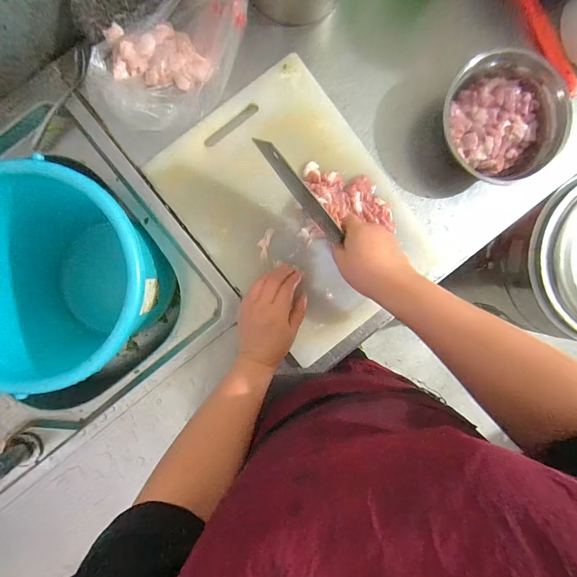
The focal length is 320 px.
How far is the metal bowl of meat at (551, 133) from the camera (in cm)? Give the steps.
Endpoints: (508, 48), (508, 185)
Physical span ≈ 20.4 cm
Apparent span = 185 − 48 = 137 px
Distance from the camera = focal length × physical span / apparent span = 320 × 20.4 / 137 = 47.6 cm
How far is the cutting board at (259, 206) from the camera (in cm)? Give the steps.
Endpoints: (216, 109), (384, 325)
Physical span ≈ 41.2 cm
Apparent span = √((384 − 216)² + (325 − 109)²) = 274 px
Distance from the camera = focal length × physical span / apparent span = 320 × 41.2 / 274 = 48.1 cm
